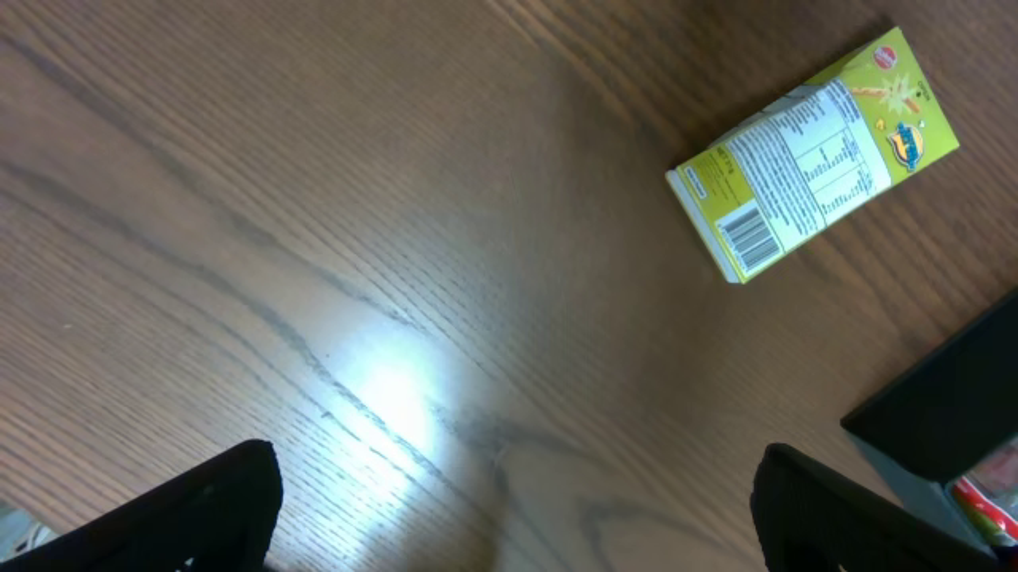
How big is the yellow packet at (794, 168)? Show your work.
Actual size ≈ 15.0 cm
Opposite edges: (698, 230), (927, 85)
Size in pixels = sqrt((927 - 698)^2 + (230 - 85)^2) = 271 px
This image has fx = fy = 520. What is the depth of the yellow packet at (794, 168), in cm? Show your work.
Distance = focal length * actual size / size in pixels = 520 * 15.0 / 271 = 28.8 cm
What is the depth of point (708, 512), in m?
0.35
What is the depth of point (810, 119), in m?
0.28
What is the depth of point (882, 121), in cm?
28.7
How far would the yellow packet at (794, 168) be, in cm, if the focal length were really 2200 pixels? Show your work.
Distance = focal length * actual size / size in pixels = 2200 * 15.0 / 271 = 121.8 cm
